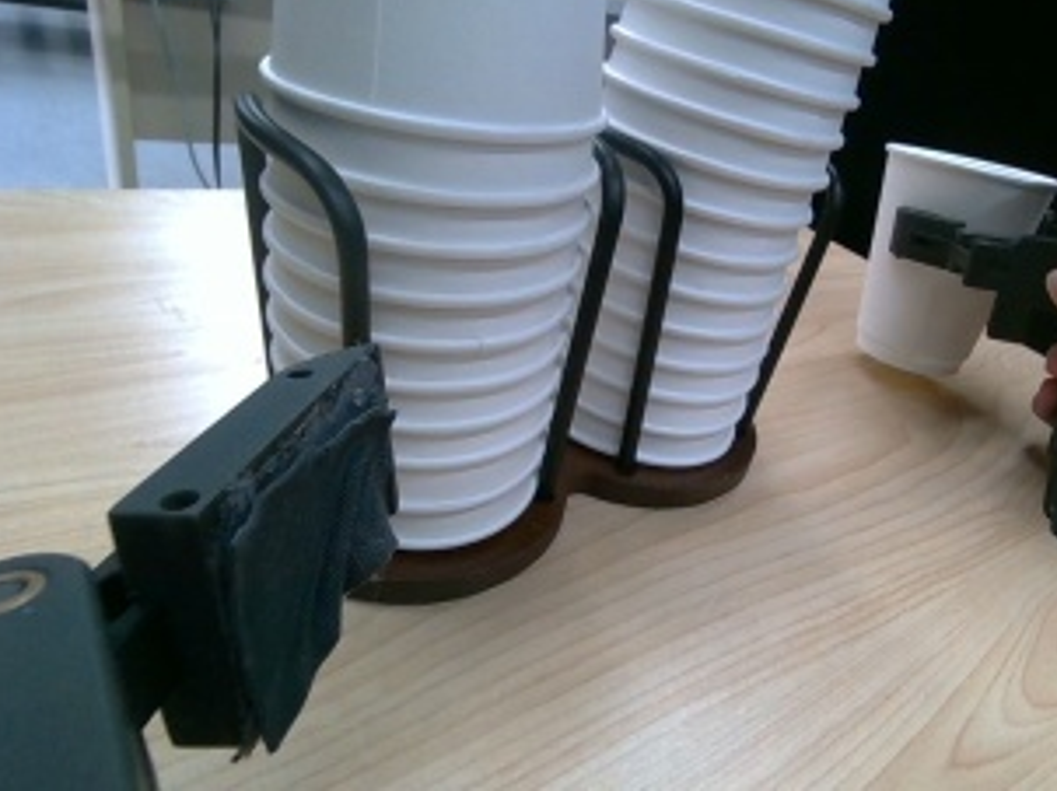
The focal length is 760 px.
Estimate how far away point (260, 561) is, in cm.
6.9
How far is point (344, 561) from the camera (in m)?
0.09
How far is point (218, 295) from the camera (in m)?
0.36
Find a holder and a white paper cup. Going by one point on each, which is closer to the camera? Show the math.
Holder: at (425, 575), depth ≈ 22.3 cm
White paper cup: at (418, 33), depth ≈ 15.9 cm
Compare the depths: 15.9 < 22.3
Closer: white paper cup
